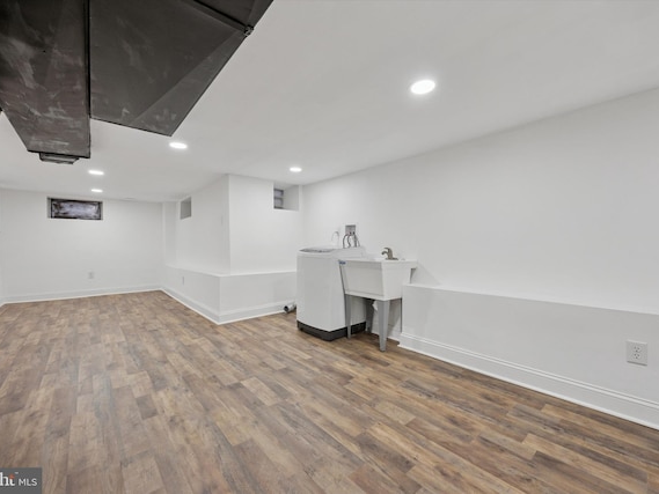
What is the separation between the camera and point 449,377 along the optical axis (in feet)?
7.54

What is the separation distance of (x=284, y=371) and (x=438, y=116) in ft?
8.08

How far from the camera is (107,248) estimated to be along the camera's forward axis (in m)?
6.08

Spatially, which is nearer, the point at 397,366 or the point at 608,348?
the point at 608,348

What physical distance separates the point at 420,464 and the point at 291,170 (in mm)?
3365

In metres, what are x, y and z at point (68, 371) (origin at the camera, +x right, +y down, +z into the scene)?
(-2.26, 1.08, 2.43)

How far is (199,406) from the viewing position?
1907 mm

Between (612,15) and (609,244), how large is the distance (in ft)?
4.77

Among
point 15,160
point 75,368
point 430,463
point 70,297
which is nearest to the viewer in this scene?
point 430,463

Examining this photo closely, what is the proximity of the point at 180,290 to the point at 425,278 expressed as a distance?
460 centimetres

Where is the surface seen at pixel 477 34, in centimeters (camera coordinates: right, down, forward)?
(70, -101, 131)

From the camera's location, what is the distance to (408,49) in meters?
1.42

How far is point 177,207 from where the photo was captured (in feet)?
20.5

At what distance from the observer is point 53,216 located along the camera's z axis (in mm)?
5572

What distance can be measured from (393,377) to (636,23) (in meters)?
2.51

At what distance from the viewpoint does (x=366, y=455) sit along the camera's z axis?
1456mm

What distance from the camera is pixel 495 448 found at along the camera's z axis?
1.50m

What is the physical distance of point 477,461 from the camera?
142 centimetres

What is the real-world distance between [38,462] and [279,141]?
2.68 meters

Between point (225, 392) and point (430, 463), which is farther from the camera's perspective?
point (225, 392)

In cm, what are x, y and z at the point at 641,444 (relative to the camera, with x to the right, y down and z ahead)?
(173, 110, 152)

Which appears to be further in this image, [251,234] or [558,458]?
[251,234]

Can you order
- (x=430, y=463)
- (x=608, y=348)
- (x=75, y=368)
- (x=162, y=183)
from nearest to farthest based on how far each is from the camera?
(x=430, y=463), (x=608, y=348), (x=75, y=368), (x=162, y=183)
